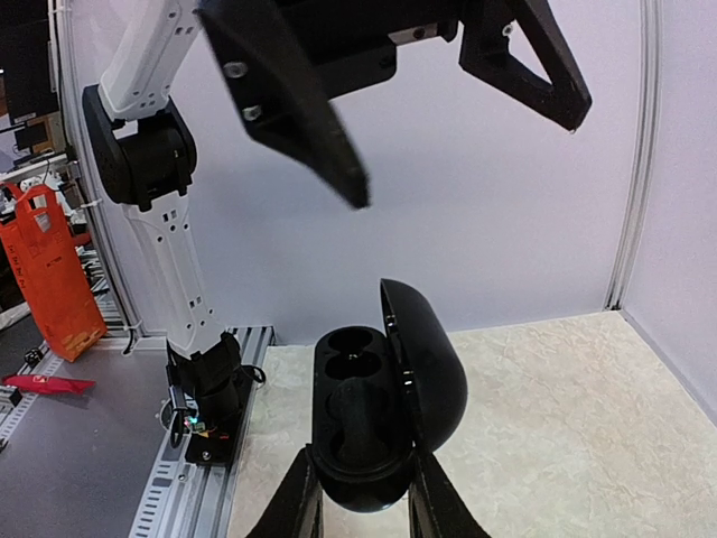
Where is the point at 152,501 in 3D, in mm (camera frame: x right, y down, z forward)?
(-266, 300, 377)

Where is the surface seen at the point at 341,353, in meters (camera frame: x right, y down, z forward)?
(-0.006, 0.026, 0.114)

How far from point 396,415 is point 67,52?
0.740 m

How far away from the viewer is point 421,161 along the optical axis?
585 millimetres

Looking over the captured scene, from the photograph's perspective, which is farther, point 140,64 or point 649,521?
point 649,521

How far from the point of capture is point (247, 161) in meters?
0.576

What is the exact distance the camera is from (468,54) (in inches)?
5.45

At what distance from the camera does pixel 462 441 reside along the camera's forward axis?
1.499ft

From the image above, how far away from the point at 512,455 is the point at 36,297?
0.843 meters

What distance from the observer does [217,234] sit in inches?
24.88

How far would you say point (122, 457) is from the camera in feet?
1.423

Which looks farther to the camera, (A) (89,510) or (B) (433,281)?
(B) (433,281)

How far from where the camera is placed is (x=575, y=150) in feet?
1.887

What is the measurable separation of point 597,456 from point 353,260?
1.626 feet

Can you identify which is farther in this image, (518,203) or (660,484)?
(518,203)

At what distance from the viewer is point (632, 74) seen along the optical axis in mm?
505

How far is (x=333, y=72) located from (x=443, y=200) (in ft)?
1.653
